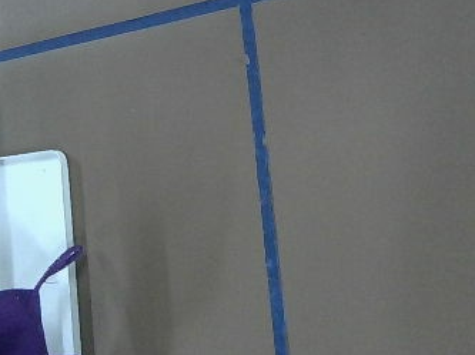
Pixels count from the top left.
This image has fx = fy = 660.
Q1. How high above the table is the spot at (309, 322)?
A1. approximately 0.0 inches

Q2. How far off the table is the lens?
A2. approximately 16.7 inches

